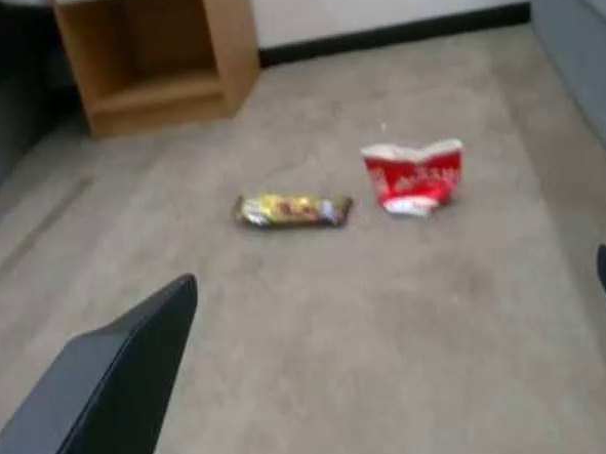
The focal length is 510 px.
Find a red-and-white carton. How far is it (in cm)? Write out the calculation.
Location: (414, 175)
Edges: (371, 182), (460, 176)
Size in pixels = √((460 - 371)² + (182 - 176)²) = 89 px
Physical size ≈ 14.7 cm
Depth = focal length × physical size / size in pixels = 510 × 14.7 / 89 = 84.2 cm
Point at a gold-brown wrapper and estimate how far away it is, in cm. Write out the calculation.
Location: (293, 211)
Edges: (236, 210), (350, 210)
Size in pixels = 350 - 236 = 114 px
Physical size ≈ 20.3 cm
Depth = focal length × physical size / size in pixels = 510 × 20.3 / 114 = 90.8 cm
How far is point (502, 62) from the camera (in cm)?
127.2
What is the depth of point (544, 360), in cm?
55.5
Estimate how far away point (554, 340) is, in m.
0.57
